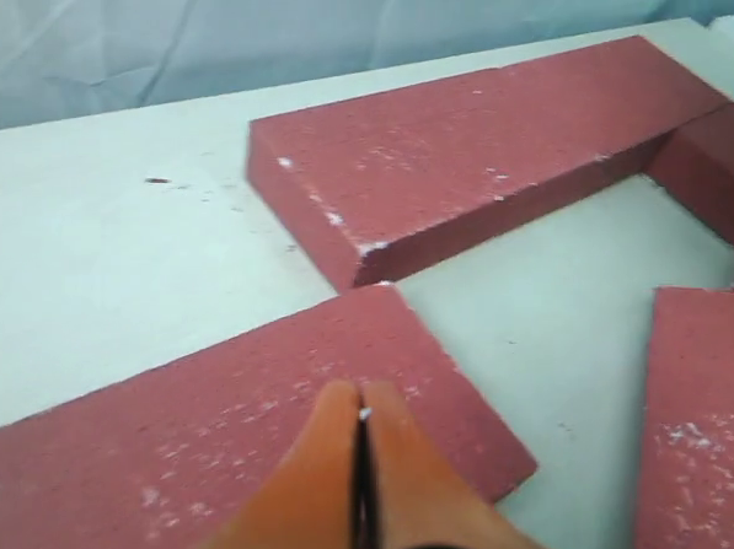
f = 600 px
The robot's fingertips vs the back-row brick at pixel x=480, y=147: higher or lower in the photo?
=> In the photo, the robot's fingertips appear lower than the back-row brick at pixel x=480, y=147.
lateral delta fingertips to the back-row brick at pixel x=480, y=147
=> Seen from the wrist camera, the back-row brick at pixel x=480, y=147 is offset from the fingertips by 3.3 inches to the right.
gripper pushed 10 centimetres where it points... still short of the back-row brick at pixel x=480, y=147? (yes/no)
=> Yes
